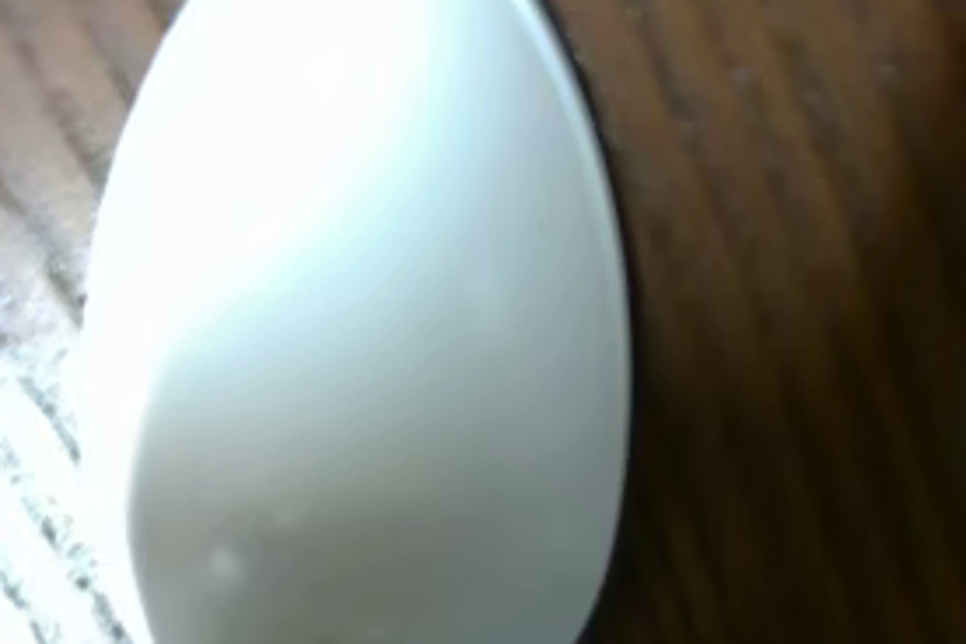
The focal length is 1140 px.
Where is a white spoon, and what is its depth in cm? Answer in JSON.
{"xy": [358, 407], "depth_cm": 8.0}
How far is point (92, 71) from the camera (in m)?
0.07
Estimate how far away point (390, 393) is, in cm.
7.9
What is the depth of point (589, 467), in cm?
8.2
